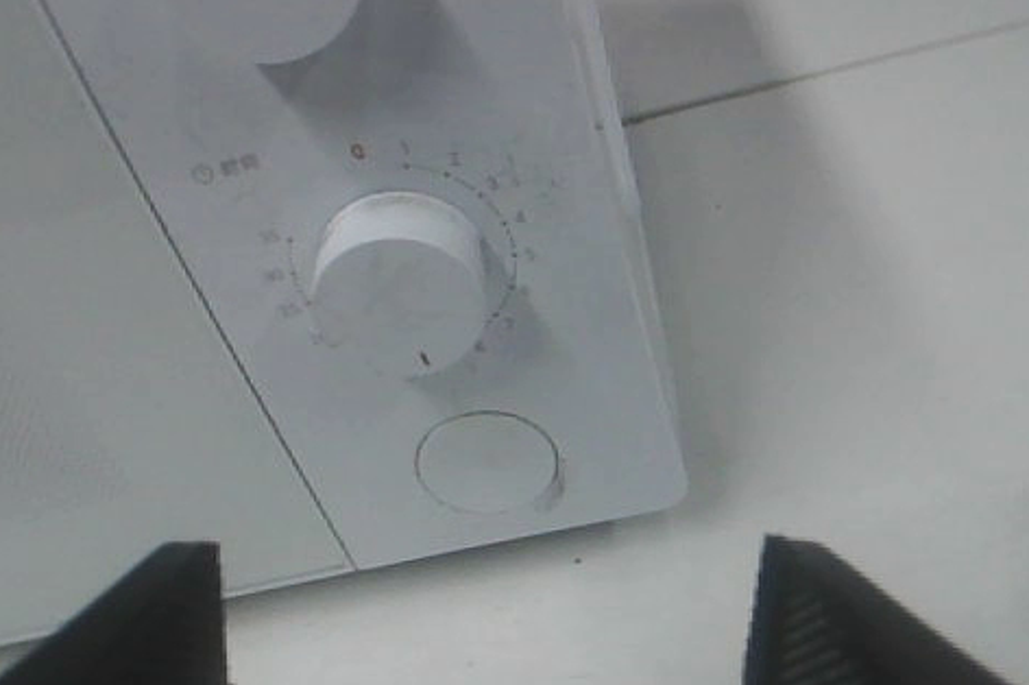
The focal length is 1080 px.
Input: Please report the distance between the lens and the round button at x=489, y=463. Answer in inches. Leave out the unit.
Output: 10.9
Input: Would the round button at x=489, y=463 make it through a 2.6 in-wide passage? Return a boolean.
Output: True
